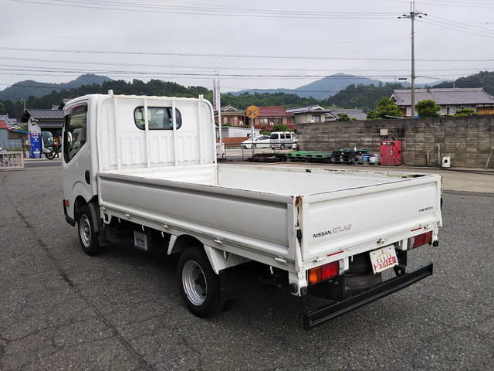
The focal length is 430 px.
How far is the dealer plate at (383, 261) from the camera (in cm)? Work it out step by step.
Edge pixels: (371, 262), (396, 255)
Physical span ≈ 20.8 cm
Span in pixels = sqrt((396 - 371)^2 + (262 - 255)^2) = 26 px
Depth = focal length * physical span / span in pixels = 430 * 20.8 / 26 = 344.0 cm
